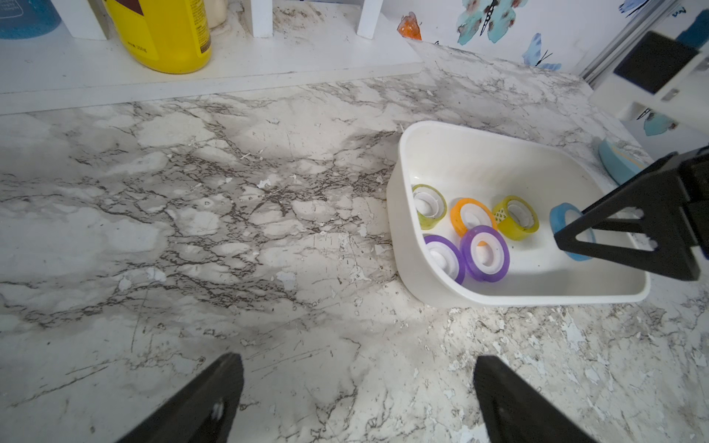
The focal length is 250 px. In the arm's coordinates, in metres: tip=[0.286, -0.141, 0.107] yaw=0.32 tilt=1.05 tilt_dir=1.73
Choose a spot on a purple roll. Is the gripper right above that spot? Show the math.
Purple roll: at (491, 272)
Going straight down, the gripper lands at: (318, 378)
Gap right in the image ~ 0.161 m
Gap up in the image ~ 0.087 m
Image right, in the arm's axes = (cos(yaw), sin(yaw)) = (cos(0.32), sin(0.32)) = (0.949, 0.315)
Image up, in the arm's axes = (-sin(yaw), cos(yaw)) = (-0.315, 0.949)
Move = gap right * image right + gap up * image up = 0.161 * (0.949, 0.315) + 0.087 * (-0.315, 0.949) = (0.125, 0.133) m
Goal = tip + move = (0.286, -0.141) + (0.125, 0.133) = (0.411, -0.008) m
Distance to move = sqrt(0.125**2 + 0.133**2) = 0.183 m
Lined up (within 0.02 m)? 0.183 >= 0.02, so no
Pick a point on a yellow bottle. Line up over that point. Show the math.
Yellow bottle: at (163, 30)
Going straight down, the gripper lands at: (318, 378)
Gap right in the image ~ -0.158 m
Gap up in the image ~ 0.227 m
Image right, in the arm's axes = (cos(yaw), sin(yaw)) = (cos(0.32), sin(0.32)) = (0.949, 0.315)
Image up, in the arm's axes = (-sin(yaw), cos(yaw)) = (-0.315, 0.949)
Move = gap right * image right + gap up * image up = -0.158 * (0.949, 0.315) + 0.227 * (-0.315, 0.949) = (-0.221, 0.166) m
Goal = tip + move = (0.286, -0.141) + (-0.221, 0.166) = (0.065, 0.025) m
Distance to move = sqrt((-0.221)**2 + 0.166**2) = 0.276 m
Lined up before moving (within 0.02 m)? 0.276 >= 0.02, so no
